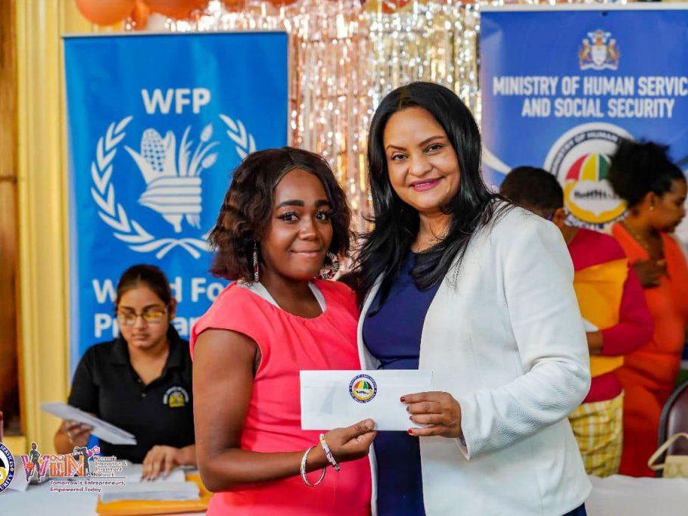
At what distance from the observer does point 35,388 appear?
467 centimetres

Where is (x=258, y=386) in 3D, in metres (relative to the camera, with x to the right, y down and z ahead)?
(-0.18, 0.27, 1.81)

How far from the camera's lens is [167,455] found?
2.85 metres

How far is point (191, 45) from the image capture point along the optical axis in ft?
13.4

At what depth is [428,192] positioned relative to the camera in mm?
1930

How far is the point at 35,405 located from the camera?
15.3 feet

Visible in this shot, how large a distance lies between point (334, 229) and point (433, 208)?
27 centimetres

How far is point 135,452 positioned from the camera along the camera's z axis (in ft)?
10.7

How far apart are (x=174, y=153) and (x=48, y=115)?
1017 millimetres

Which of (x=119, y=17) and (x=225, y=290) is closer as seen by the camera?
(x=225, y=290)

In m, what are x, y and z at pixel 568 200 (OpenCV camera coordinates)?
(1.08, -0.28, 4.09)

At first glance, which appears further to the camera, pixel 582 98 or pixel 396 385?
pixel 582 98

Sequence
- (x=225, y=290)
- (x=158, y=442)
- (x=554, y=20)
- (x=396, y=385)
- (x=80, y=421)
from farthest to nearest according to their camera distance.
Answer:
(x=554, y=20), (x=158, y=442), (x=80, y=421), (x=225, y=290), (x=396, y=385)

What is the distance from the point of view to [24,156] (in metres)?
4.61

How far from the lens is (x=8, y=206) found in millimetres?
4598

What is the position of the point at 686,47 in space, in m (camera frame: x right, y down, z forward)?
(1.61, -1.00, 4.02)

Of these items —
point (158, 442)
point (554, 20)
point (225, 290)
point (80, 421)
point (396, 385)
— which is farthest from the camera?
point (554, 20)

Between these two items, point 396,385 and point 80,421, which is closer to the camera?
point 396,385

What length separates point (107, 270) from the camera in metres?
4.08

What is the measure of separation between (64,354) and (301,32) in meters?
2.19

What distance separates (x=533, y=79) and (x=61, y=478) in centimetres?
278

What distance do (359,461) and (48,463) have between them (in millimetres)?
1134

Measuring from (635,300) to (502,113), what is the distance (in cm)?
108
